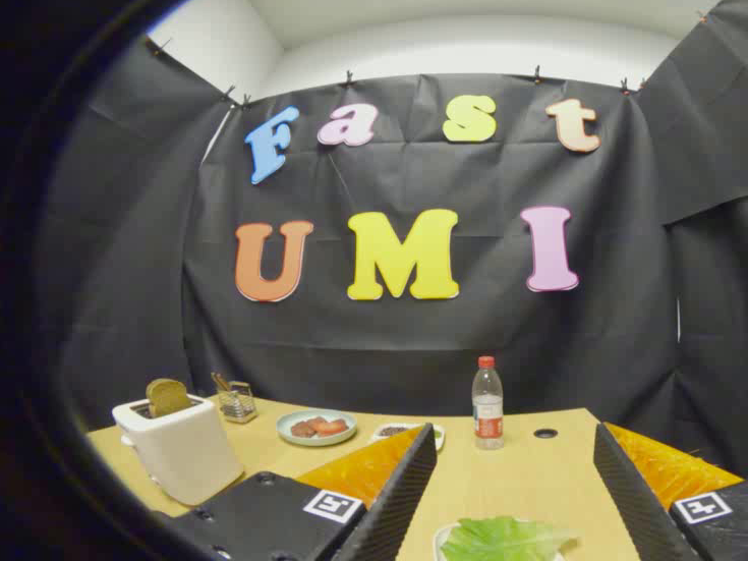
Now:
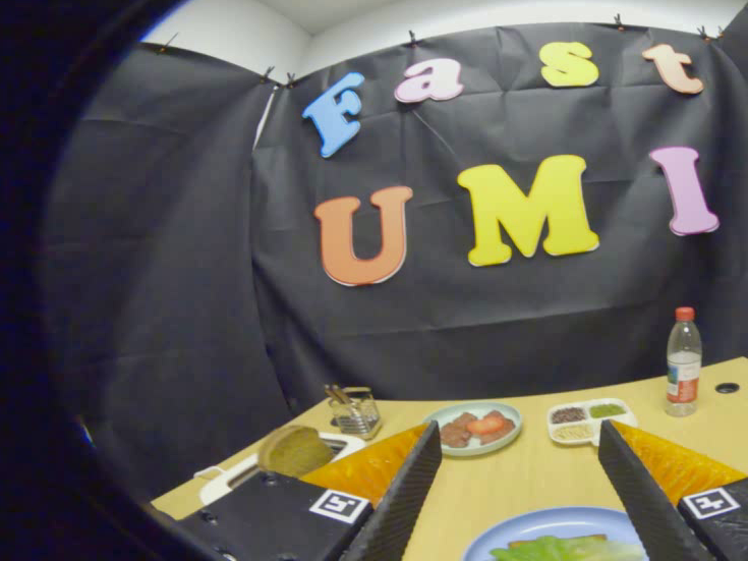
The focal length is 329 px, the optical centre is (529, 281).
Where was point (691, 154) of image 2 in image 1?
[563, 214]
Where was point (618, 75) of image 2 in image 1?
[515, 131]
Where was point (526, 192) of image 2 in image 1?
[402, 240]
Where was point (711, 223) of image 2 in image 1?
[569, 282]
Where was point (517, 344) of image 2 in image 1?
[375, 371]
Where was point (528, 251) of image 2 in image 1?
[396, 293]
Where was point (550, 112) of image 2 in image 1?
[439, 166]
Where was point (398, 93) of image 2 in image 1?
[320, 134]
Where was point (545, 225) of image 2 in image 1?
[414, 271]
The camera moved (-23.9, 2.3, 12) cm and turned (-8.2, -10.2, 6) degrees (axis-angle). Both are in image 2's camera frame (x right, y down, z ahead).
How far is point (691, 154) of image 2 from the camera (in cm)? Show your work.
Match in image 1: (563, 214)
Lens distortion: too large to triangulate
Depth: about 86.0 cm
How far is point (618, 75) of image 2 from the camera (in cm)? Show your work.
Match in image 1: (515, 131)
Lens distortion: too large to triangulate
Depth: about 86.7 cm
